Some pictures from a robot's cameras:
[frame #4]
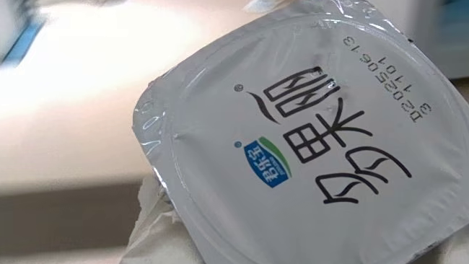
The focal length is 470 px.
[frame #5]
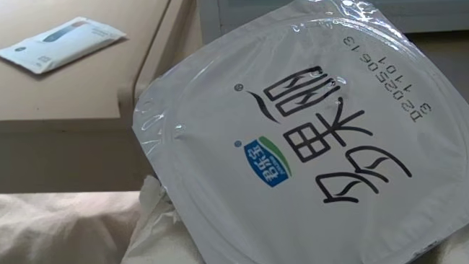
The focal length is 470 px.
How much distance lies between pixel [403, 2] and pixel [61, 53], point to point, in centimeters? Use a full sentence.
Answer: The Euclidean distance from pixel [403, 2] to pixel [61, 53] measures 38.0 centimetres.
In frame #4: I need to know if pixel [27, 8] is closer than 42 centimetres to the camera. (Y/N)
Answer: N.
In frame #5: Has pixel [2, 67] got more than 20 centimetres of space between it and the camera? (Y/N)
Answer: Y.
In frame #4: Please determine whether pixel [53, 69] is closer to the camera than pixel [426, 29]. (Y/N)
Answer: N.
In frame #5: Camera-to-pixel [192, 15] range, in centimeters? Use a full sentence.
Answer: Relative to the camera, pixel [192, 15] sits at a depth of 61.2 centimetres.
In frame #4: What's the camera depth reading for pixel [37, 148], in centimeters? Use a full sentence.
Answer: From where the picture was taken, pixel [37, 148] is about 49.7 centimetres away.
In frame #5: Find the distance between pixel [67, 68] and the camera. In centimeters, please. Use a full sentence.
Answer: The distance from the camera to pixel [67, 68] is 52.9 centimetres.
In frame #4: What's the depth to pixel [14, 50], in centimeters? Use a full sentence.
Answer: From the lens, pixel [14, 50] is about 73.6 centimetres away.
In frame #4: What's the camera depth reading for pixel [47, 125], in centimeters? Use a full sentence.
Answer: The camera depth at pixel [47, 125] is 53.6 centimetres.
